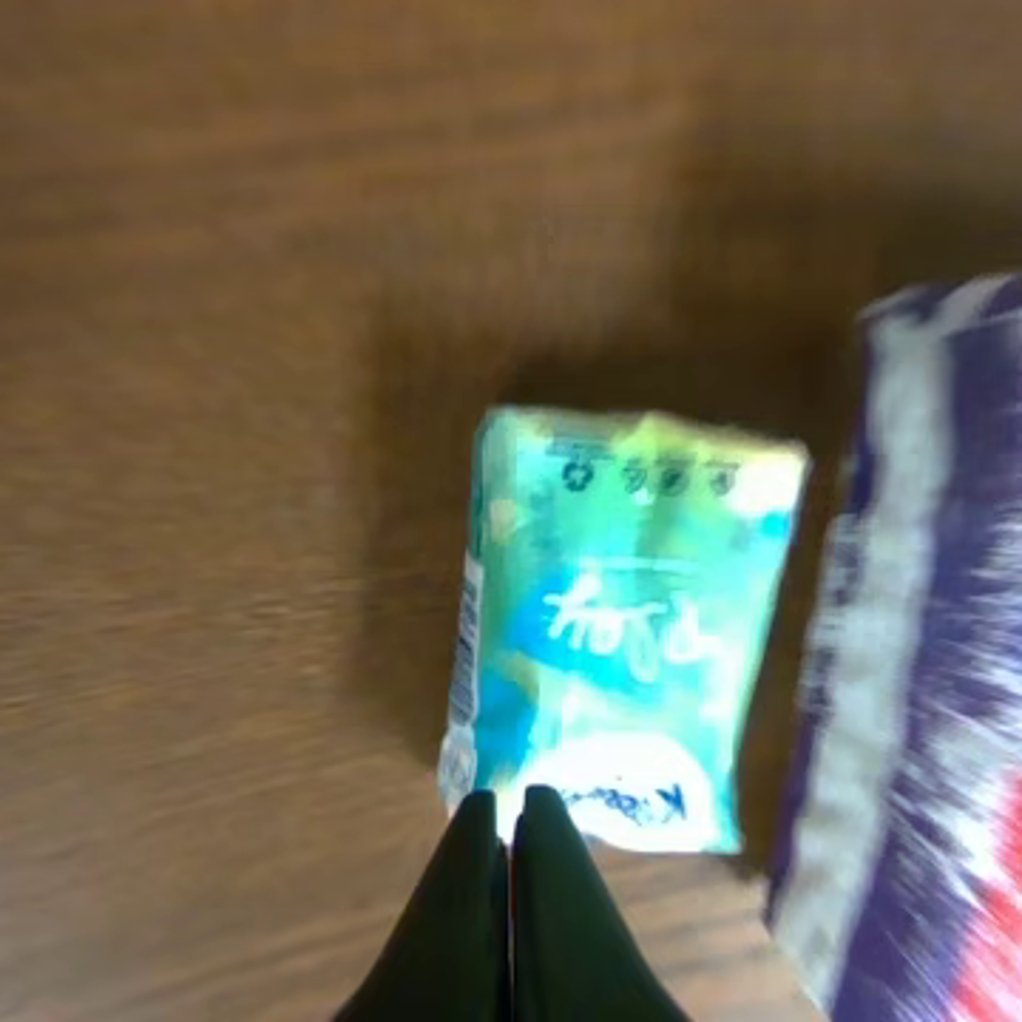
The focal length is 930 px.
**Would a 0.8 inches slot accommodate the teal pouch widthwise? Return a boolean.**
False

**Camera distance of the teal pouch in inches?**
5.7

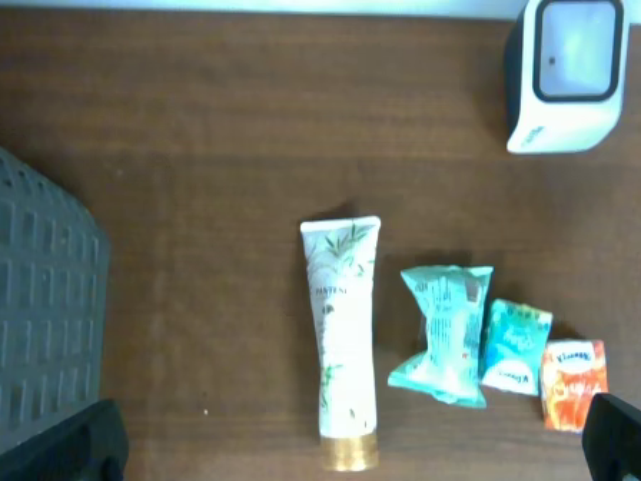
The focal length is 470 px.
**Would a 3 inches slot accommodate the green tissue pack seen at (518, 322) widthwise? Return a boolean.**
True

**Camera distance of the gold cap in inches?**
14.9

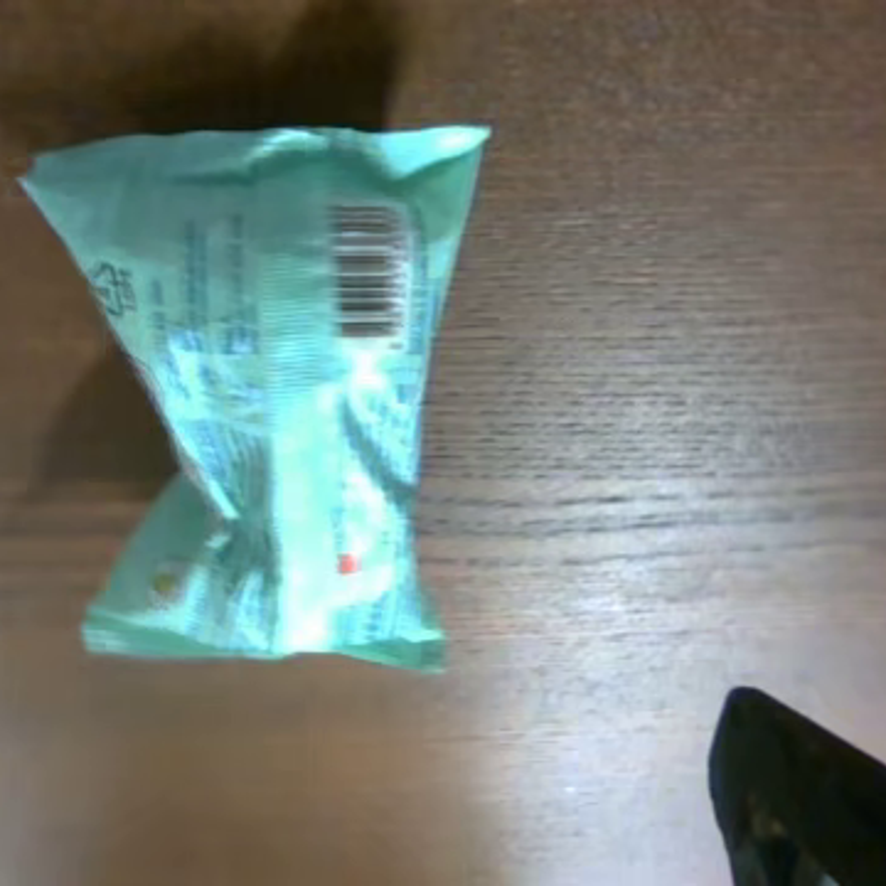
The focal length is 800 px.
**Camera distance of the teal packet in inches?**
4.9

